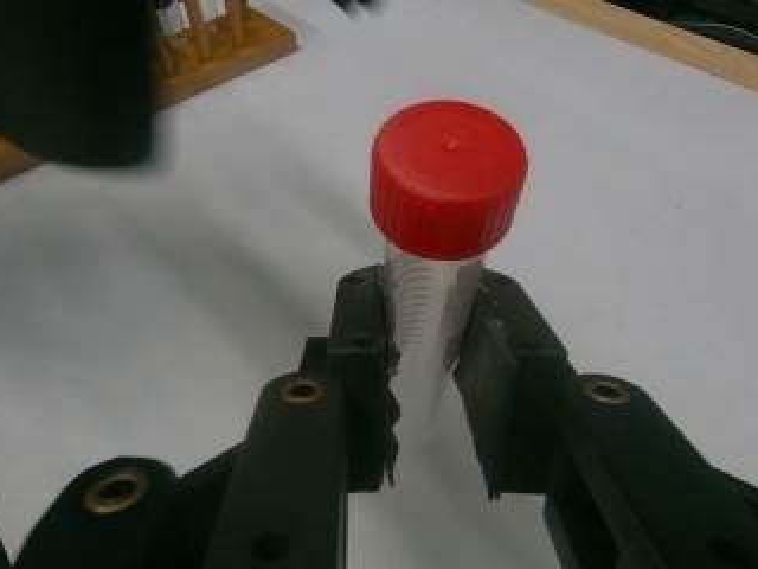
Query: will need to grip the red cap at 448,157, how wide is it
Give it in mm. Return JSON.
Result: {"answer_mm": 16}
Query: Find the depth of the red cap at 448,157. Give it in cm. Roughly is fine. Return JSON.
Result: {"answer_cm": 6}
